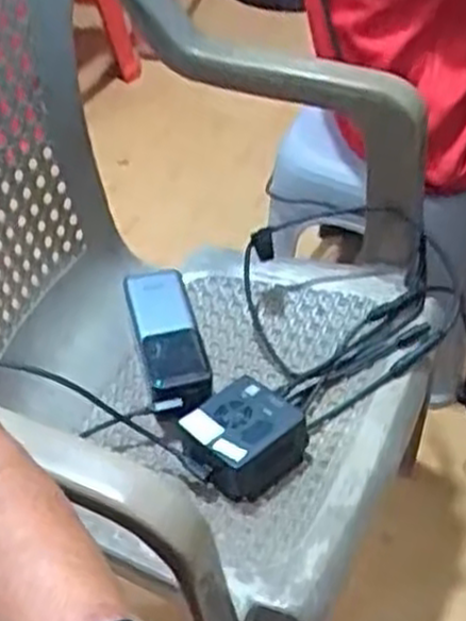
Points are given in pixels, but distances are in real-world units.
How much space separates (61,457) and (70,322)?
1.165 ft

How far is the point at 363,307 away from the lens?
2.522ft

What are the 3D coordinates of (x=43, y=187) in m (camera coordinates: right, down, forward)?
(-0.163, -0.103, 0.739)

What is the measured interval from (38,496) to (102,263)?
0.474 meters

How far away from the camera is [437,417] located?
107.0 cm

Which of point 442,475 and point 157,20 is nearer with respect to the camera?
point 157,20

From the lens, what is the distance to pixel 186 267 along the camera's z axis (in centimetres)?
85.7

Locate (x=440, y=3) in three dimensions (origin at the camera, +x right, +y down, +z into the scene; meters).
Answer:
(0.181, -0.261, 0.760)

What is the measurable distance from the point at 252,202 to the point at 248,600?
105.6cm

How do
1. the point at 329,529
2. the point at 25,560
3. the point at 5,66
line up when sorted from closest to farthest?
the point at 25,560 < the point at 329,529 < the point at 5,66

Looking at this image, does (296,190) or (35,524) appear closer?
(35,524)

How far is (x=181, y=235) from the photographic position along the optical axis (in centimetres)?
171.1

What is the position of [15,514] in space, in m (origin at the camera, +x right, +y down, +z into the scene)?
(-0.087, 0.081, 0.321)

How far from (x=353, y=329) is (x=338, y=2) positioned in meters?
0.345

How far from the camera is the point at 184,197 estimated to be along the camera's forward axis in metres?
1.664

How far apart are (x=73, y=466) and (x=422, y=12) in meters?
0.556

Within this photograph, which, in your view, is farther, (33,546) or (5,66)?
(5,66)

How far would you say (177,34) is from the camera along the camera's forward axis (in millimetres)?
750

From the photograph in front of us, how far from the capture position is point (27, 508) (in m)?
0.325

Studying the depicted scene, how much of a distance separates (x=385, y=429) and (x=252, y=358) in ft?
0.521

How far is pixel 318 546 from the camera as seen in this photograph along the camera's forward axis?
1.935ft

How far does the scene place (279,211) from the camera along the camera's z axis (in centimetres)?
104.9

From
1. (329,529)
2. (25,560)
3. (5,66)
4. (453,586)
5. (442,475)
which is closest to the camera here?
(25,560)
